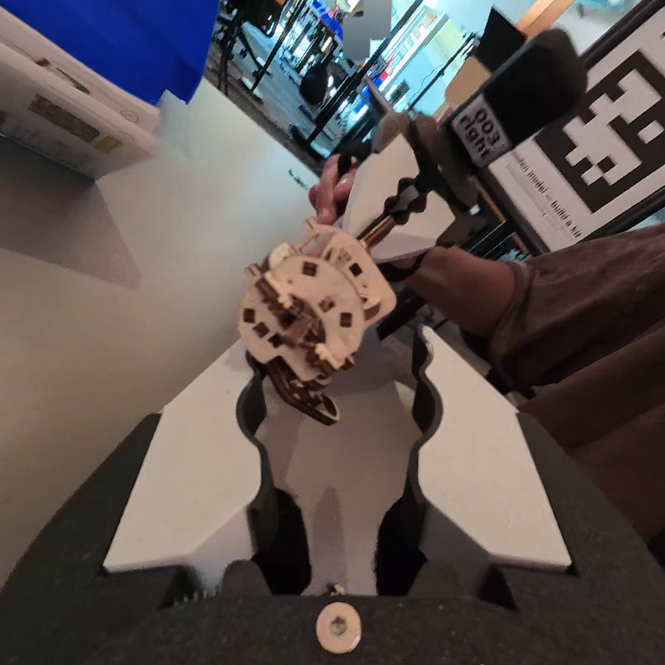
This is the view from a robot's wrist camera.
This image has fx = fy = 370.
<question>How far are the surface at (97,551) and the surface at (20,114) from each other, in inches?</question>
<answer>7.4 in</answer>
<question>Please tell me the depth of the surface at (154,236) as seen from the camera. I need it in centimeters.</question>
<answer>23.5 cm</answer>
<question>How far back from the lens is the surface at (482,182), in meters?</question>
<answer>0.624 m</answer>
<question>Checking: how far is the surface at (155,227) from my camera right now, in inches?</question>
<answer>9.4 in</answer>
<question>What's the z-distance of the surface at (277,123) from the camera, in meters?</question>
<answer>3.444 m</answer>
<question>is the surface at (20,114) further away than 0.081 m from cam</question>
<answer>Yes</answer>
